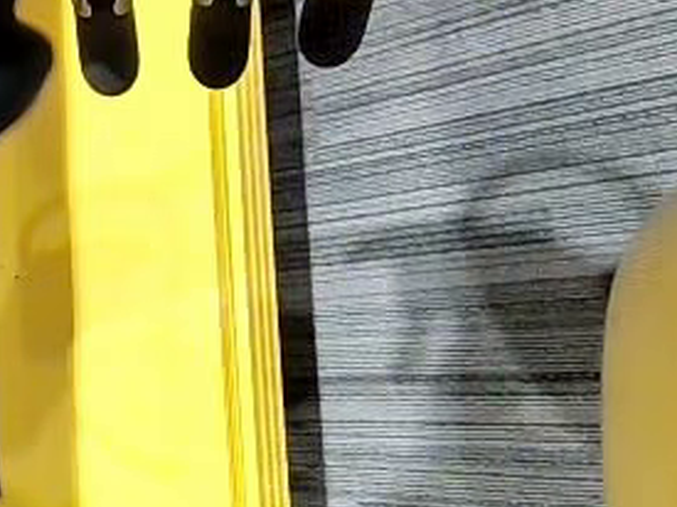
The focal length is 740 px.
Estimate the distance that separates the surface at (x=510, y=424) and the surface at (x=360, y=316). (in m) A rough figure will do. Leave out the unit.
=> 0.15
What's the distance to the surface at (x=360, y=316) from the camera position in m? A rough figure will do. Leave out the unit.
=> 0.70
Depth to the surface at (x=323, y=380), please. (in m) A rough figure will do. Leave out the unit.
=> 0.72
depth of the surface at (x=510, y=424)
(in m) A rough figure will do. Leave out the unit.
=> 0.66
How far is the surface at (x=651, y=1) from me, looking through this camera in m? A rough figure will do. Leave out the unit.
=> 0.58
